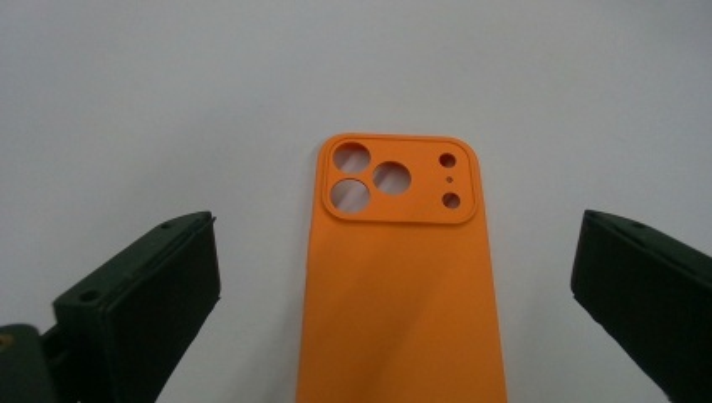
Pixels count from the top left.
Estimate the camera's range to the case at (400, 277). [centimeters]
15.0
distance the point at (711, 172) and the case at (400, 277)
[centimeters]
16.9
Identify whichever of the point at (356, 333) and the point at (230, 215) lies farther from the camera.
point at (230, 215)
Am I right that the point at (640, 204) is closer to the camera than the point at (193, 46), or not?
yes
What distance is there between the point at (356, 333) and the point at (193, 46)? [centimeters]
18.4
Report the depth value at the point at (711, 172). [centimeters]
18.1
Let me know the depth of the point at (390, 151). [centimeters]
17.2
